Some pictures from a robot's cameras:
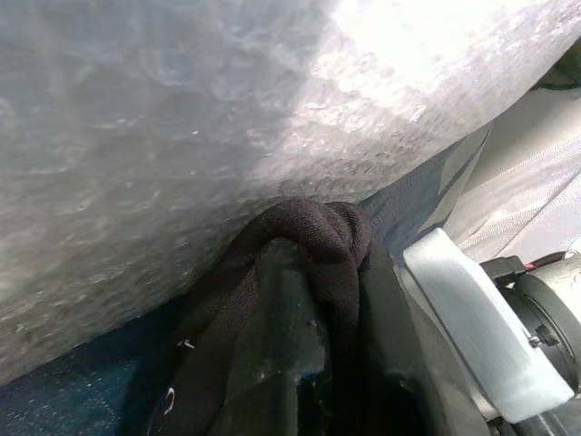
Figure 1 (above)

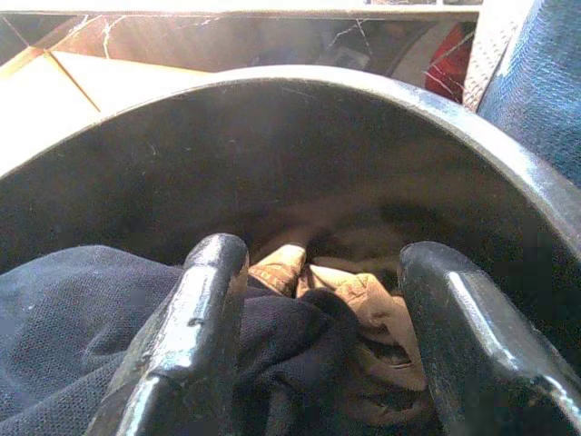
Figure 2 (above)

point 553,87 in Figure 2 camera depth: 0.185 meters
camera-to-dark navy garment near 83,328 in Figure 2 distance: 0.120 meters
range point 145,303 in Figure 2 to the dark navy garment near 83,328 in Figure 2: 0.020 meters
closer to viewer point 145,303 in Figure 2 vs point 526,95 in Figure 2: Point 145,303 in Figure 2
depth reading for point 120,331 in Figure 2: 0.119 meters
